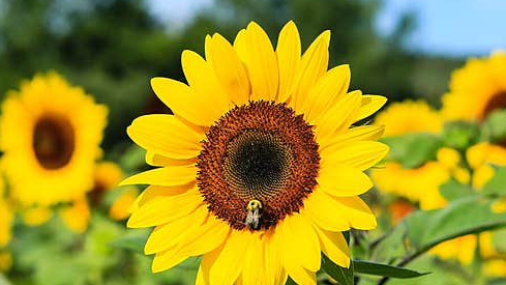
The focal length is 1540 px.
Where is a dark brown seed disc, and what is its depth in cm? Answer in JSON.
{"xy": [258, 163], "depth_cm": 91.2}
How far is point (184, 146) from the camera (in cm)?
91.9
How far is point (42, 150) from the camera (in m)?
2.07
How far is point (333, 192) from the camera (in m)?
0.89
